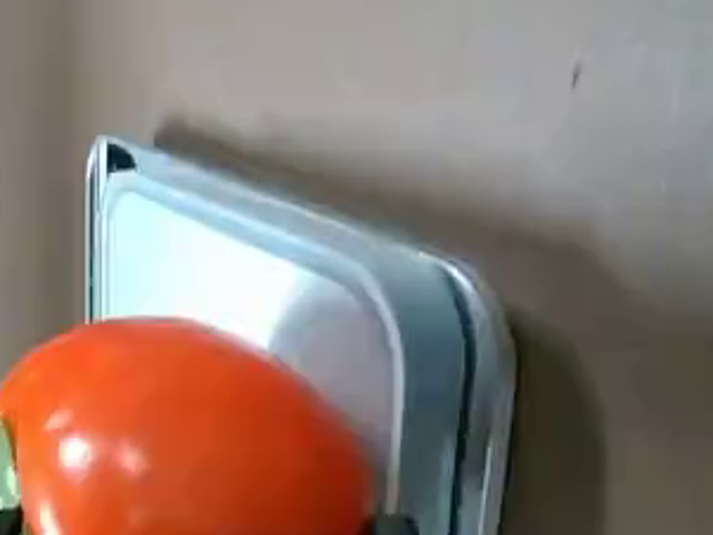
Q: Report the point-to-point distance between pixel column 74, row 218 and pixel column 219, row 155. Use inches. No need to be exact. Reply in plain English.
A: Approximately 5 inches.
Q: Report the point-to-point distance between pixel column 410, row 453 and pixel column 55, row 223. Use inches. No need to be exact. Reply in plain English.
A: Approximately 11 inches.
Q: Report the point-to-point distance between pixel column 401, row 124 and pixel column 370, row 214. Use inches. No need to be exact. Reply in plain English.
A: Approximately 1 inch.
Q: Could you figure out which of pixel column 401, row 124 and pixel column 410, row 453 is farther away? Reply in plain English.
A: Pixel column 401, row 124 lies farther out.
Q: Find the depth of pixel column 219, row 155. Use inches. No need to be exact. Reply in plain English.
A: Looks like 11 inches.
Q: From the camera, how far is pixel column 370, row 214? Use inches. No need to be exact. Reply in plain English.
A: 9 inches.
